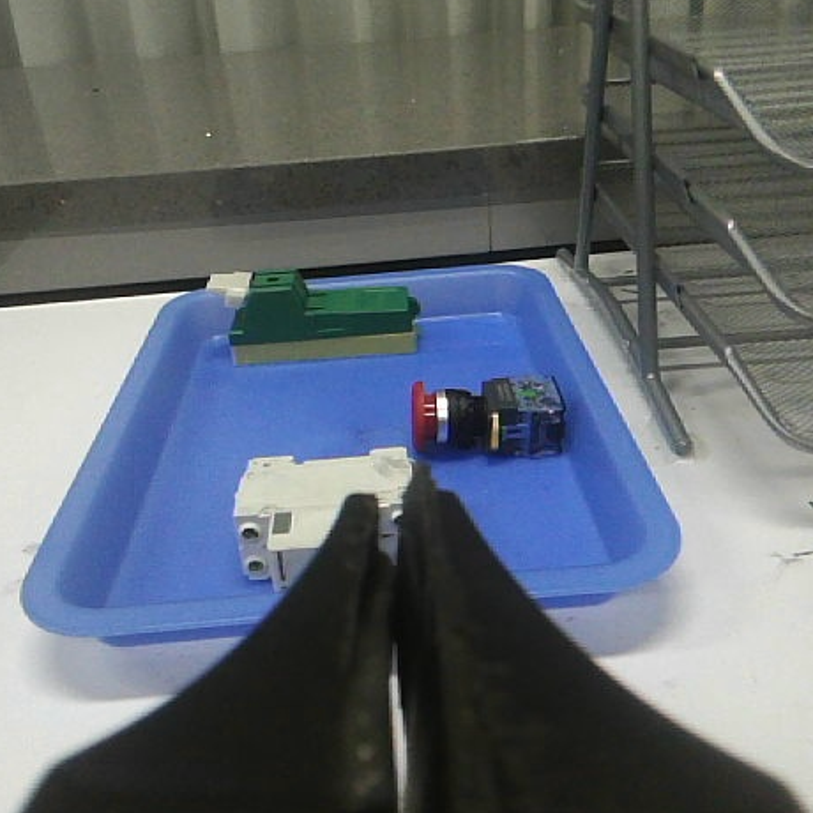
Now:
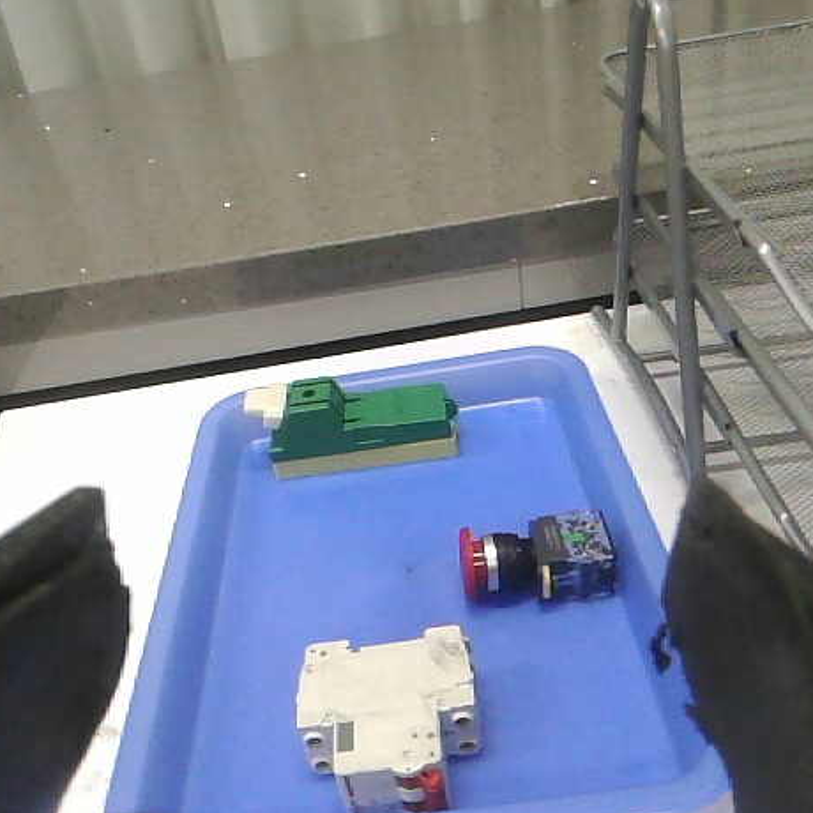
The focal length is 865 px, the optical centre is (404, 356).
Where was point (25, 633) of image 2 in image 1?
on the gripper
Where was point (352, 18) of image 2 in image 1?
[344, 24]
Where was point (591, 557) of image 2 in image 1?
[540, 408]
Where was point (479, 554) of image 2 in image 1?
[431, 405]
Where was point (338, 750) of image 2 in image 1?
[273, 533]
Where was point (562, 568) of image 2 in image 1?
[512, 418]
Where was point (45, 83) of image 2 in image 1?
[39, 60]
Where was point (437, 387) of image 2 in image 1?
[400, 289]
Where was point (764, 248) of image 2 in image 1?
[719, 73]
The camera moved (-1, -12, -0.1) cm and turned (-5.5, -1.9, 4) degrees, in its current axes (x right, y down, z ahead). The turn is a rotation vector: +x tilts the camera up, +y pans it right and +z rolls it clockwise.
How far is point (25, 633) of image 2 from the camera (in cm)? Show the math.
Match in image 1: it moves with the camera, so can't triangulate
Estimated depth ≈ 8.3 cm
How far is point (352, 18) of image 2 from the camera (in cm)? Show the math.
Match in image 1: (344, 24)
Lens distortion: small
Without the rotation = (344, 24) rotated by (5.5, 1.9, -4) degrees = (344, -70)
Disparity in y = -70 − 18 = -88 px
Pixels from centre = -70 − 356 = -426 px
Depth = (focal length × move down − pixels from centre × move ahead) ÷ disparity = (865 × (-12) − (-426) × (-0.1)) ÷ (-88) = (-10380 − 42.6) ÷ (-88) = -10422.6 ÷ (-88) = 118.4 cm
